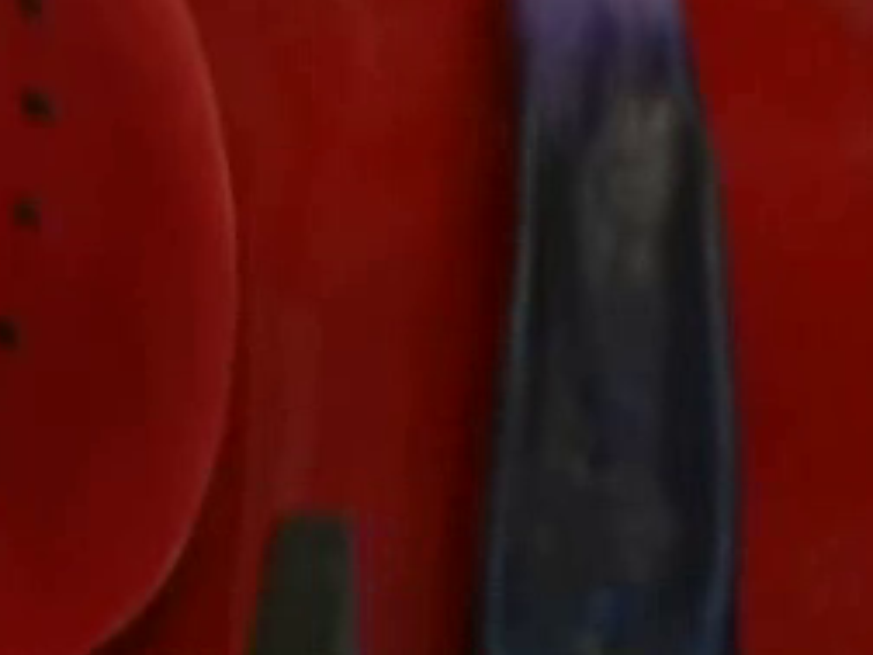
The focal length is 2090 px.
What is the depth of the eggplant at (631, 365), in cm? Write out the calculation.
True span ≈ 3.3 cm
Opposite edges: (505, 360), (730, 370)
Span in the image = √((730 - 505)² + (370 - 360)²) = 225 px
Distance = focal length · true span / span in the image = 2090 · 3.3 / 225 = 30.7 cm
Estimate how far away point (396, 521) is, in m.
0.335
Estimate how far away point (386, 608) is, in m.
0.329
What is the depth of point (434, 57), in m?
0.367
